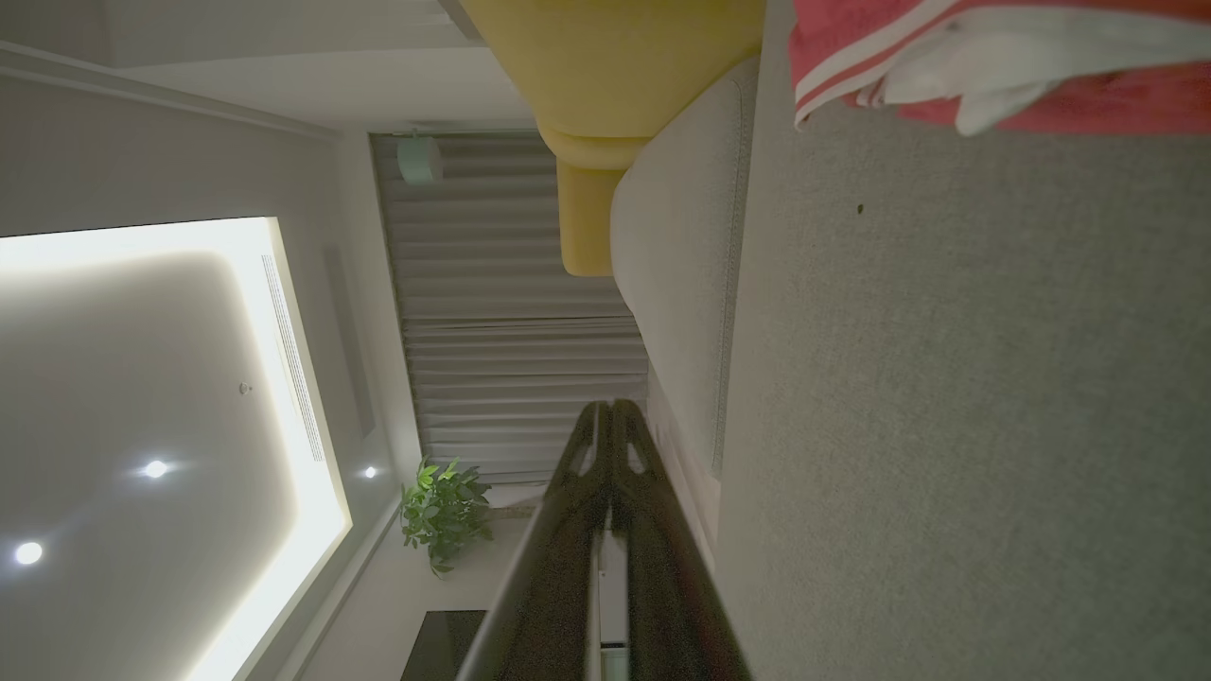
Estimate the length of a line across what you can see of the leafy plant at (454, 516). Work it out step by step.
Physical size ≈ 62.6 cm
Endpoints: (401, 518), (487, 515)
Apparent size = √((487 − 401)² + (518 − 515)²) = 86 px
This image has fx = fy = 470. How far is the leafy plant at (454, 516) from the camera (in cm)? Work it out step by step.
Distance = focal length × physical size / apparent size = 470 × 62.6 / 86 = 342.1 cm
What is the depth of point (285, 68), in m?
1.685
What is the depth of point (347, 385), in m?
3.542
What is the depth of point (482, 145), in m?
3.348
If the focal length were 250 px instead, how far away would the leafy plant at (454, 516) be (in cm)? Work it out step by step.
Distance = focal length × physical size / apparent size = 250 × 62.6 / 86 = 182.0 cm
